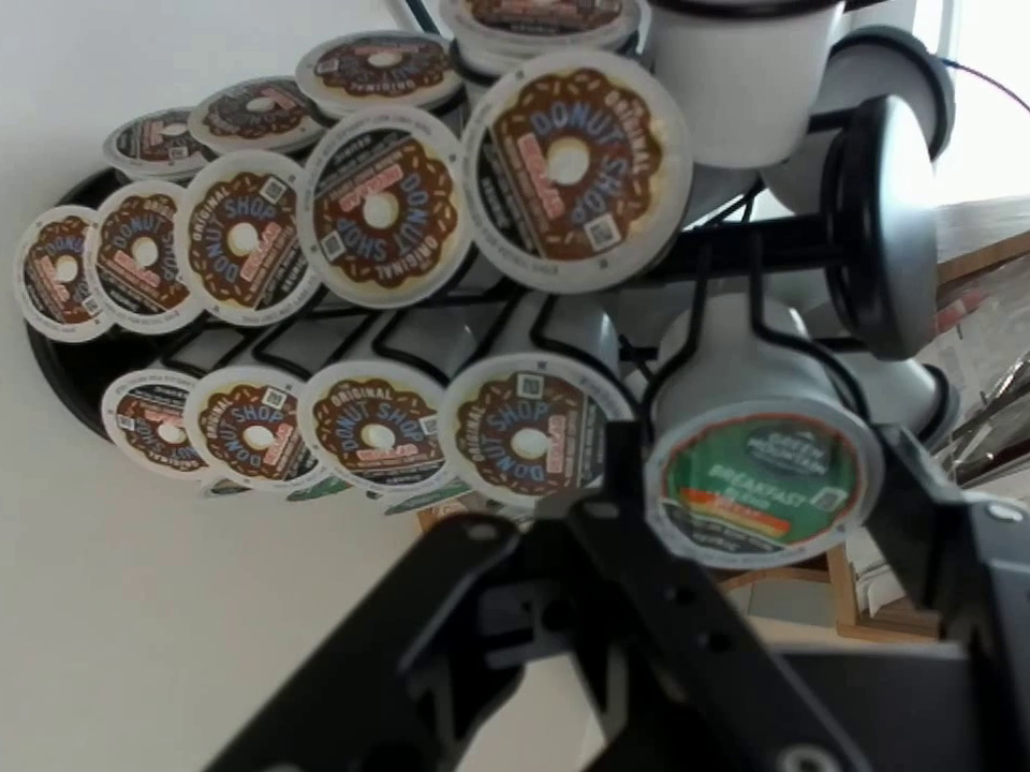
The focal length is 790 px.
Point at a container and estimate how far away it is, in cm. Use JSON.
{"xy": [576, 121], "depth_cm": 16.1}
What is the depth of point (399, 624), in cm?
9.6
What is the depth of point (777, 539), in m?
0.15
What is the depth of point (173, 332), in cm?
26.9
